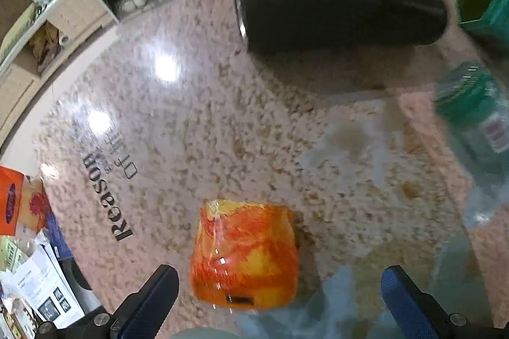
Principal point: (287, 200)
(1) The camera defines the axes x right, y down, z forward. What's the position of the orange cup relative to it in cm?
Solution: -1.8, 2.8, 11.4
